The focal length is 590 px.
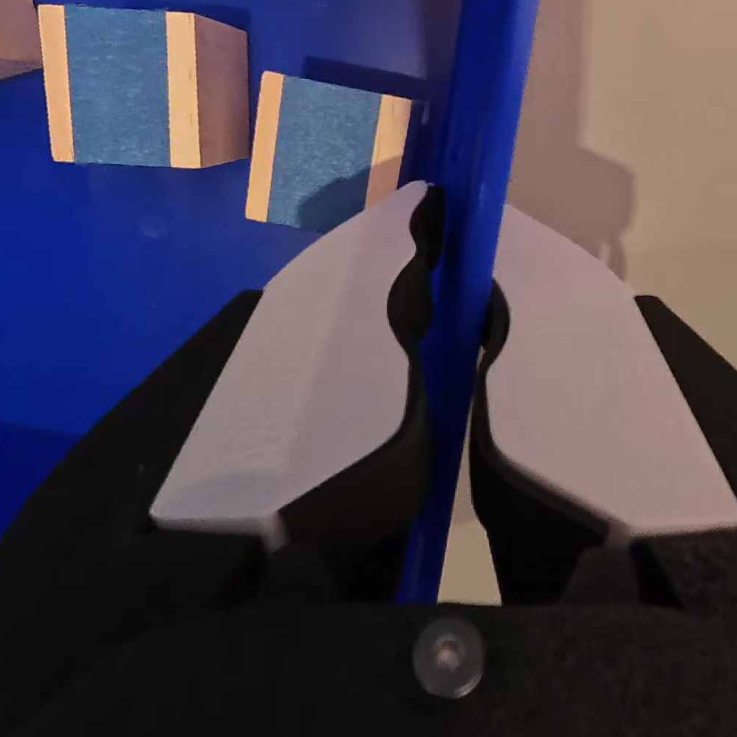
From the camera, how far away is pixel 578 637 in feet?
0.177

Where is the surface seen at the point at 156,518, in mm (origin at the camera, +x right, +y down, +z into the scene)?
(-21, 14, 71)

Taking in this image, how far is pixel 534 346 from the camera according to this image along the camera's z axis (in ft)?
0.274

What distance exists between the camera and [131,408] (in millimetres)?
82

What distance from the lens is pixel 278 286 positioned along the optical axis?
9.7cm

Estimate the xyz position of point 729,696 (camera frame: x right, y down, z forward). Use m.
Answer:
(0.029, 0.025, 0.049)

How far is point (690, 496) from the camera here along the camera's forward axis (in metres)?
0.065

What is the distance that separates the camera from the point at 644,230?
179mm

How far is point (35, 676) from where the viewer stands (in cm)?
6.1

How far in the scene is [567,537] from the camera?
6.9cm

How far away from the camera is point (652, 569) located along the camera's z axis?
0.202 ft
